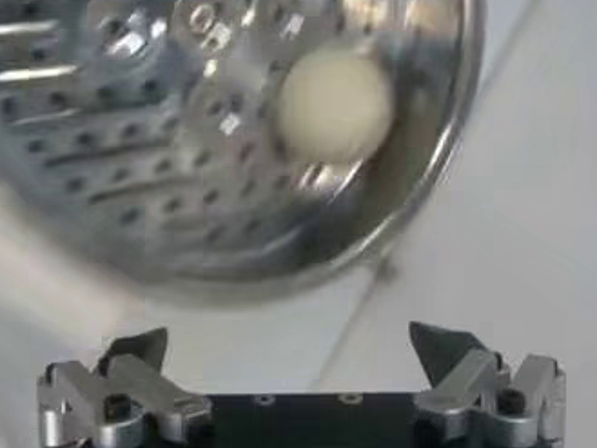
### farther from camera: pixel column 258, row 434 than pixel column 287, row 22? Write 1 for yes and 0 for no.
0

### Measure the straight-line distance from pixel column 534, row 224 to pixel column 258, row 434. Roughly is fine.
0.48 meters.

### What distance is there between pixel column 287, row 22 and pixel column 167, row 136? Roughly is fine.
0.10 meters.

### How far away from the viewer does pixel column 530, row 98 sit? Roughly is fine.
0.61 meters.

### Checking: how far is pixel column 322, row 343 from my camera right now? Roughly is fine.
0.58 meters.

